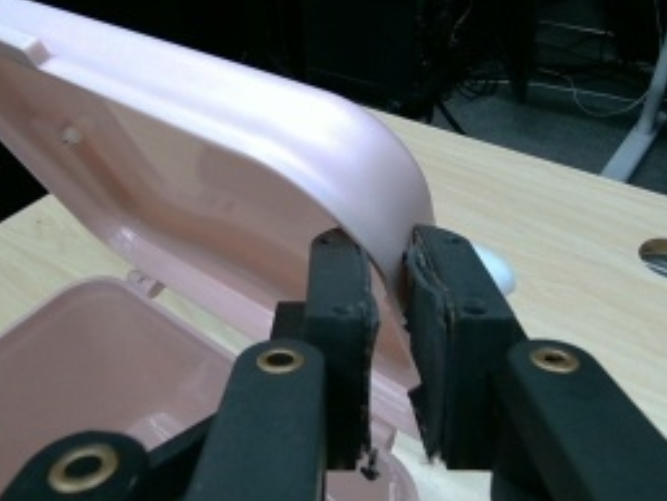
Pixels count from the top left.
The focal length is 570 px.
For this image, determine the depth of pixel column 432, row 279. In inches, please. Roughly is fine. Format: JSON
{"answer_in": 3}
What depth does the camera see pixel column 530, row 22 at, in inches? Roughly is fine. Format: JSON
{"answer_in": 59}
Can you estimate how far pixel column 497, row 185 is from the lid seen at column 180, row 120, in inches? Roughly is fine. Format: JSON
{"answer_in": 19}
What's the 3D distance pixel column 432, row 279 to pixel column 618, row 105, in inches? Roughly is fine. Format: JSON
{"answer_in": 81}
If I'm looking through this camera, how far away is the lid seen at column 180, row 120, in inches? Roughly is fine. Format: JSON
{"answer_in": 4}
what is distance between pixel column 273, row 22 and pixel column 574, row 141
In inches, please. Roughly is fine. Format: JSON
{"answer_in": 38}
